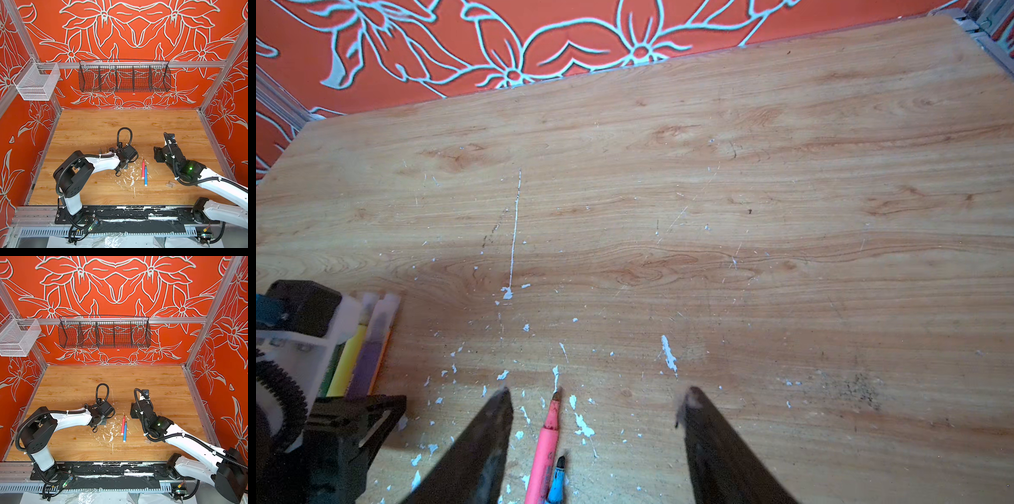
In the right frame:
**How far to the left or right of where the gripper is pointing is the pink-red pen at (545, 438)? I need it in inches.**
1.6 in to the left

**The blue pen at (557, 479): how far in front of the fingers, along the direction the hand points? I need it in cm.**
roughly 5.5 cm

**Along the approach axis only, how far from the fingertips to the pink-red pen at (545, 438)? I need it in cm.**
roughly 7.6 cm

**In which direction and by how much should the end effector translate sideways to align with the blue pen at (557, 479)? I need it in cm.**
2.9 cm to the left

